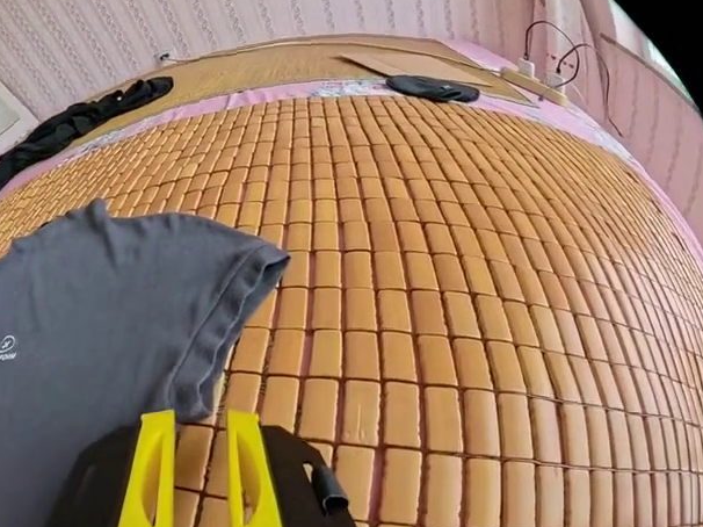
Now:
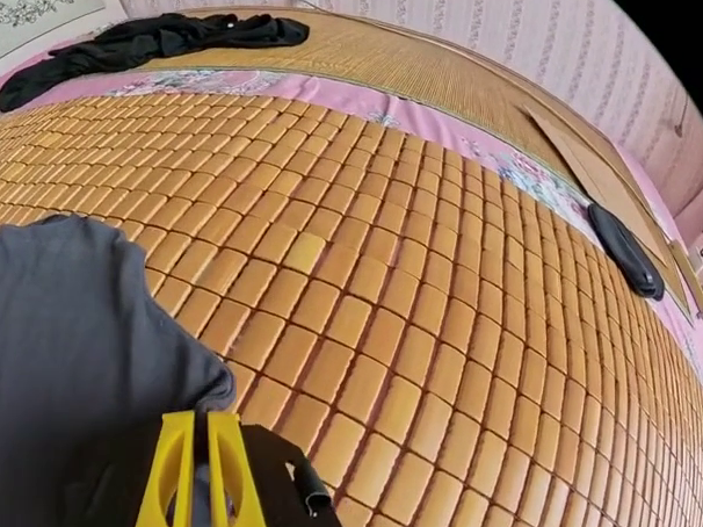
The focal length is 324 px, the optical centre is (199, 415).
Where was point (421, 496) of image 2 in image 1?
[283, 210]
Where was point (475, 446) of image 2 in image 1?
[308, 185]
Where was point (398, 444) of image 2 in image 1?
[259, 200]
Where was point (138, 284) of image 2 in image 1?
[106, 217]
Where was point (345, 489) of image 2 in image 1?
[236, 223]
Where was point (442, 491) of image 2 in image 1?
[296, 204]
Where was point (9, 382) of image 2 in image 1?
[40, 289]
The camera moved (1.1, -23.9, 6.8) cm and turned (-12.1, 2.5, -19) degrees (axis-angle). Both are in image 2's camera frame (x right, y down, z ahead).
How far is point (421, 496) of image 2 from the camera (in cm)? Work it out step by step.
Same point in image 1: (283, 210)
Lens distortion: too large to triangulate
Depth ≈ 14.5 cm
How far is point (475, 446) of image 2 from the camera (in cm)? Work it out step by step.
Same point in image 1: (308, 185)
Lens distortion: too large to triangulate
Depth ≈ 14.4 cm
